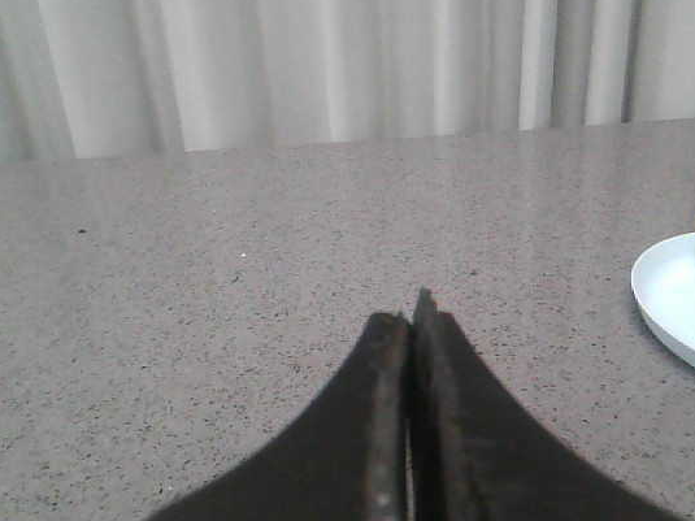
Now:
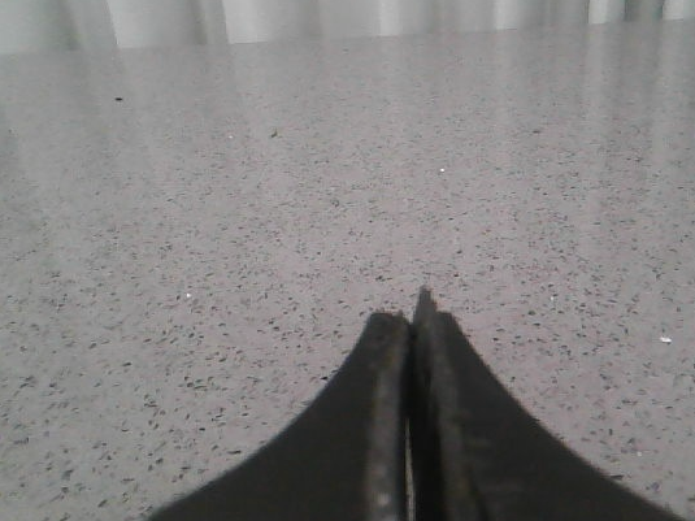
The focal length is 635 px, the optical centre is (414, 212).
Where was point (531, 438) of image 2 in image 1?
on the gripper
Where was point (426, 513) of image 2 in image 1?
on the gripper
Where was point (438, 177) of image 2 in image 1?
hidden
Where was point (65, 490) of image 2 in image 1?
out of view
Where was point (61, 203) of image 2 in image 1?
[40, 369]
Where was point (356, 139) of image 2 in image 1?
[311, 283]
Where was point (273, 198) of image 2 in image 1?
[238, 360]
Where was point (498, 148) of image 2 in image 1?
[438, 295]
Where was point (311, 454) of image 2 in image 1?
on the gripper
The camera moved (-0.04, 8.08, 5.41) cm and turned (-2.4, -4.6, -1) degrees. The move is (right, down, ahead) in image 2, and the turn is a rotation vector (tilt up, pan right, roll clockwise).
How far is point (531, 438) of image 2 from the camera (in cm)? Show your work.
In image 1: it moves with the camera, so can't triangulate
Estimated depth ≈ 7.7 cm
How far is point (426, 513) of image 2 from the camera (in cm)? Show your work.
In image 1: it moves with the camera, so can't triangulate
Estimated depth ≈ 8.8 cm
